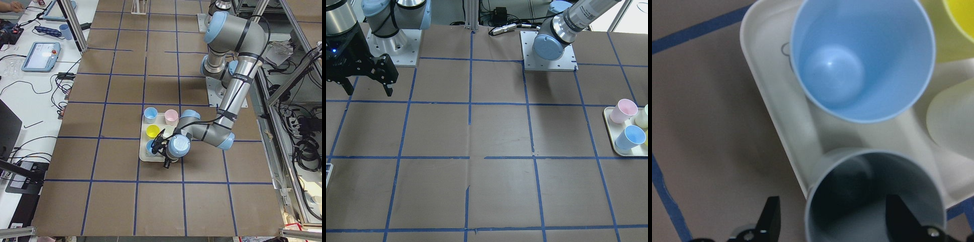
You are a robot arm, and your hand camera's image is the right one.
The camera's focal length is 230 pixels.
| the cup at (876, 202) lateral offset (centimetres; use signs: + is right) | +4 |
